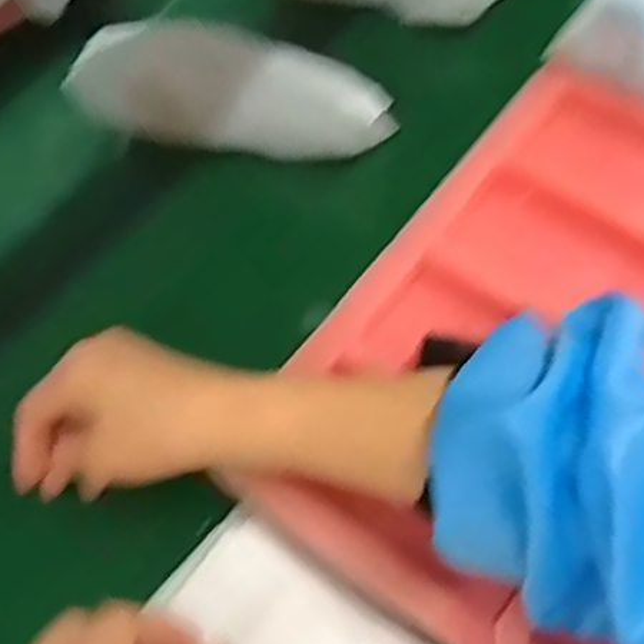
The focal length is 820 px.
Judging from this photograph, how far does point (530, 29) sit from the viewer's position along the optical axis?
605mm

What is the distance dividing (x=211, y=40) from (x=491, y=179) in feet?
0.625

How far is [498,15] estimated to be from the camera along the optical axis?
1.987ft

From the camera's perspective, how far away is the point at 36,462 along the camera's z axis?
407 millimetres

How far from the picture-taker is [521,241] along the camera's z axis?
471mm

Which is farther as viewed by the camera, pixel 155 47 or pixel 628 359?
pixel 155 47

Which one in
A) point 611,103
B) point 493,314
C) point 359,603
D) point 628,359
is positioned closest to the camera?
point 628,359

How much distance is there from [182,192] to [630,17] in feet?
1.030

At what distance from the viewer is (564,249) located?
470 millimetres

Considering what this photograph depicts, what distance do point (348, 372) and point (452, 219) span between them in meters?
0.117

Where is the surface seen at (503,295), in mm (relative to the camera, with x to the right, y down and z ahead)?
(101, -14, 458)

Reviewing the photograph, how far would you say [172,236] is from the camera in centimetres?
58.3

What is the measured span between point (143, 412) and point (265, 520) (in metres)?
0.080

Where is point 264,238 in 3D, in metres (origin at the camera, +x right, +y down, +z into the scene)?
(-0.041, -0.058, 0.578)

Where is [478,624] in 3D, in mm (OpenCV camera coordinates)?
(72, 140, 370)

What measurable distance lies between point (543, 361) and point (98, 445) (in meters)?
0.203

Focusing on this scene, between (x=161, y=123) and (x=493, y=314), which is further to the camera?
(x=161, y=123)

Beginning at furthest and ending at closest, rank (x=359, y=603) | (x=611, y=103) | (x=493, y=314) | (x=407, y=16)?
(x=407, y=16) > (x=611, y=103) > (x=493, y=314) > (x=359, y=603)

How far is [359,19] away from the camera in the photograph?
2.106 feet

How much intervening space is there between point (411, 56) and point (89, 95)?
9.80 inches

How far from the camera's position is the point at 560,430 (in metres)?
0.313

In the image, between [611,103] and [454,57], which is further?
[454,57]

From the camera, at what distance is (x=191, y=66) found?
1.710ft
